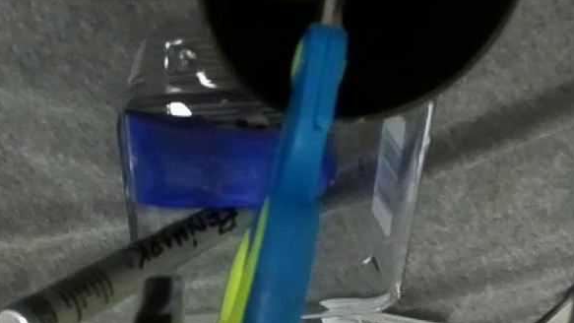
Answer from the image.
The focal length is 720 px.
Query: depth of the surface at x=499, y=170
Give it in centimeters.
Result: Depth: 36 centimeters.
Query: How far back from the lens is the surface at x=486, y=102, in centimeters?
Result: 34 centimeters from the camera.
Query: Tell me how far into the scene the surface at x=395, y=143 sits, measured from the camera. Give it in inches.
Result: Somewhere near 11 inches.
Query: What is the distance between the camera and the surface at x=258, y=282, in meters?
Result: It's roughly 0.16 meters from the lens.
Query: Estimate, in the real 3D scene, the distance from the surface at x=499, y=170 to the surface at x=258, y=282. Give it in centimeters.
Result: The distance is about 23 centimeters.
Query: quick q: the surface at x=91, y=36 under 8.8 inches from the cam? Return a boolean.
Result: False
